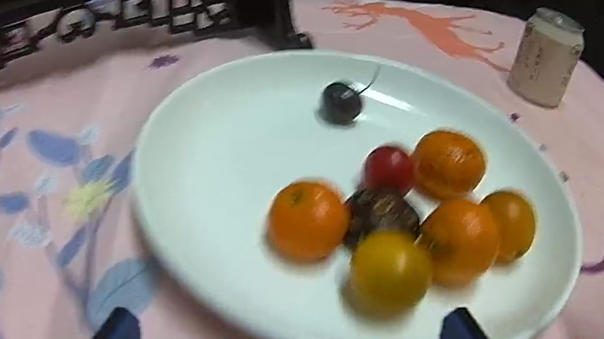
Input: which direction does the dark cherry at pixel (342, 102) need to be dragged to reach the pale drink can at pixel (552, 44), right or left?
A: right B: left
Output: A
Input: Looking at the orange at pixel (306, 228), would the pale drink can at pixel (552, 44) have to come closer to the camera or go farther from it to end up there?
A: farther B: closer
Output: B
Input: Could you check if the white plate at pixel (238, 131) is to the left or right of the dark cherry at pixel (342, 102) in this image?
A: right B: left
Output: B
Input: Starting at the dark cherry at pixel (342, 102) in the picture, would you move down or up to reach the pale drink can at pixel (552, 44)?
A: up B: down
Output: A
Input: So to get the orange at pixel (306, 228) to the dark cherry at pixel (342, 102), are we moving it closer to the camera or farther from the camera?
A: closer B: farther
Output: B
